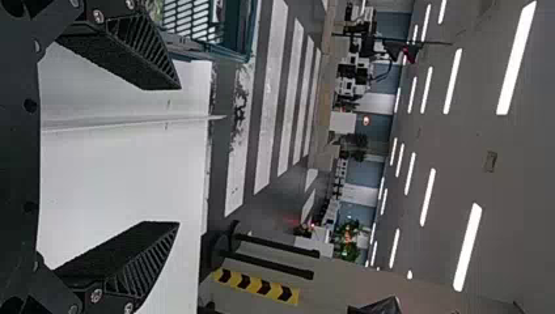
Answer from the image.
Is the spot at pixel 433,166 farther from the camera than the spot at pixel 346,174? Yes or no? -> no
Is the spot at pixel 66,114 or the spot at pixel 305,97 the nearer one? -> the spot at pixel 66,114
Measured from the camera, is the spot at pixel 467,259 farther than the spot at pixel 499,207? Yes or no? -> yes
